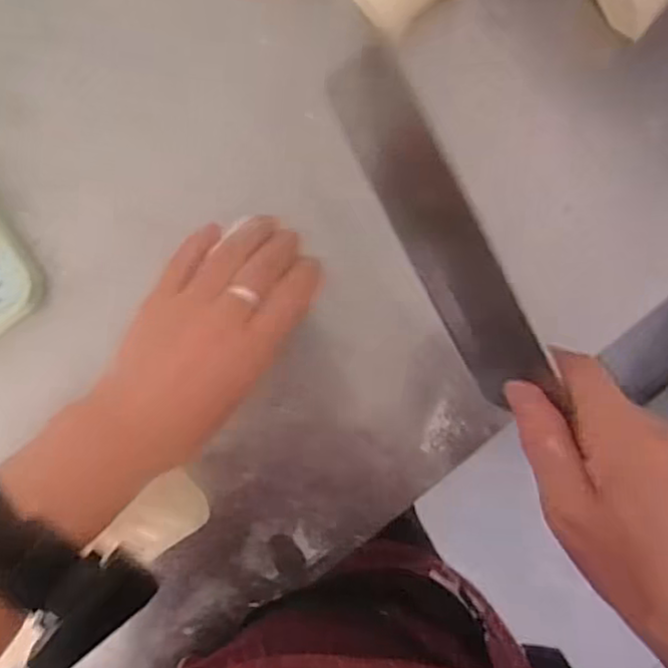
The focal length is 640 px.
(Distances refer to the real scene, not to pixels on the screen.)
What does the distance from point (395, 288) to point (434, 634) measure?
8.76 inches

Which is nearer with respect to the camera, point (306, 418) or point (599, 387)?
point (599, 387)

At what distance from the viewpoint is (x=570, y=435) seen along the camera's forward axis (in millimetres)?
300

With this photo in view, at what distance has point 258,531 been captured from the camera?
424mm

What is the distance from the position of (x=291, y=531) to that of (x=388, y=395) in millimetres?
112

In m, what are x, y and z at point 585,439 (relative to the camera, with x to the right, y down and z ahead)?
(0.109, 0.047, 0.295)

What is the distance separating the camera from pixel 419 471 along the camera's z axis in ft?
1.402

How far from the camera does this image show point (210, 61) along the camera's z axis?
42.0cm

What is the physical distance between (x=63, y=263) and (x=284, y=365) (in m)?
0.161

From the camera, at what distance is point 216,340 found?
31.6 cm

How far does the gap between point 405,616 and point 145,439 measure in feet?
0.733

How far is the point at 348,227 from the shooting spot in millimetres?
433

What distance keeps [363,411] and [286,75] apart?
0.761 ft

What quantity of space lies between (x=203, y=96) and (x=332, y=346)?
19.0cm

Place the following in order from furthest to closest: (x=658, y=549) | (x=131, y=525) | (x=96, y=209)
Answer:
(x=96, y=209) → (x=131, y=525) → (x=658, y=549)

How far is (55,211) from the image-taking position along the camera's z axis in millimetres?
399

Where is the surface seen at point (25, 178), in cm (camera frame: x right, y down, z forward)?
(-20.2, -10.2, 39.6)

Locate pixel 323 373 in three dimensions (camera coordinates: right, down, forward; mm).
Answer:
(-9, 27, 435)

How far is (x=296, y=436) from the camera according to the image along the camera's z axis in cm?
43.1

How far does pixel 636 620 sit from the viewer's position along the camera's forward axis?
28.4cm

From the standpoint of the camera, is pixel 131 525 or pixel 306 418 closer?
pixel 131 525

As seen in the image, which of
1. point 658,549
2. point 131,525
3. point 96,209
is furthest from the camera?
point 96,209
